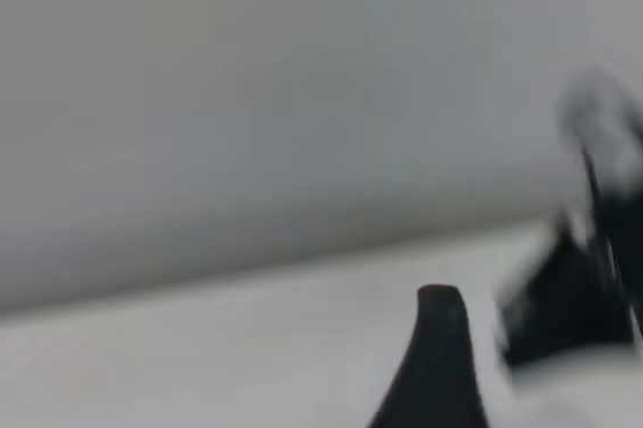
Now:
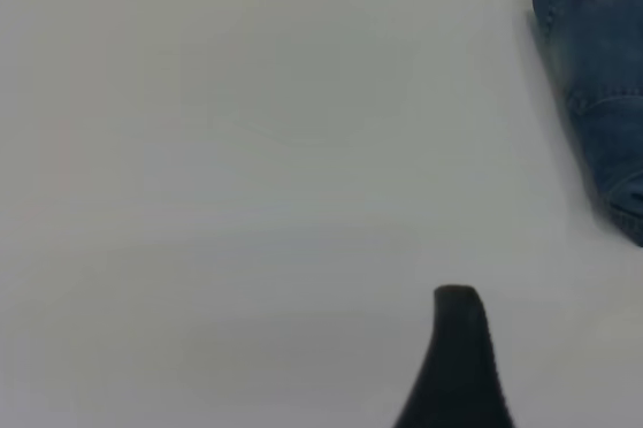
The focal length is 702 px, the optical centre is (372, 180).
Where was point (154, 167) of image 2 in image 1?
out of view
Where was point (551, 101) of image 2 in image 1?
out of view
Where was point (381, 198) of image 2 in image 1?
out of view
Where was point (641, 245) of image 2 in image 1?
out of view
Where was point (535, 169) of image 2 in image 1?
out of view
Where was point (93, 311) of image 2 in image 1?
out of view
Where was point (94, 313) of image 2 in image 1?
out of view
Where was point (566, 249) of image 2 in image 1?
out of view
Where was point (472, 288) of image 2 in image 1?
on the gripper
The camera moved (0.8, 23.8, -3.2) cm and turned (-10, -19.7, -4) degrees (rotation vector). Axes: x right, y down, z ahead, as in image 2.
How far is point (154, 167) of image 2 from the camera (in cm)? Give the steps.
Same point in image 1: out of view, so can't triangulate
Depth: about 51.1 cm
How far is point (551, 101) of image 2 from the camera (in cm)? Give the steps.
Same point in image 1: out of view, so can't triangulate
Depth: about 55.6 cm
